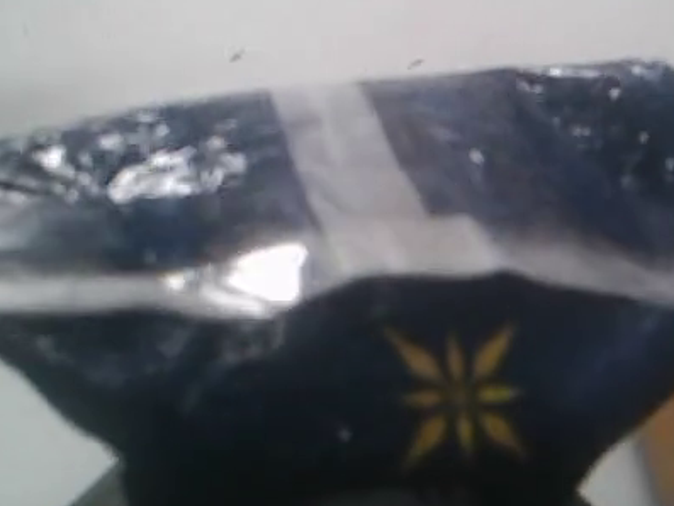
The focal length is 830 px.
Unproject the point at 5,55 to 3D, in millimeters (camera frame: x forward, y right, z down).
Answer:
(364, -143, -85)

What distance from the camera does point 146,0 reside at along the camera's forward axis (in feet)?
1.245

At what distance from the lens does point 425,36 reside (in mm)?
386

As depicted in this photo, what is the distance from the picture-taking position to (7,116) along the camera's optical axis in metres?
0.356

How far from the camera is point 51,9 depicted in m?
0.374

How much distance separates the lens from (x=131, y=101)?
36.4 cm

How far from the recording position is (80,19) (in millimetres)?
373

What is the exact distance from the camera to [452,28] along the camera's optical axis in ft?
1.277

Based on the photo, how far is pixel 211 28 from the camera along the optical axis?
378 mm

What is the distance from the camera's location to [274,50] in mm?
377
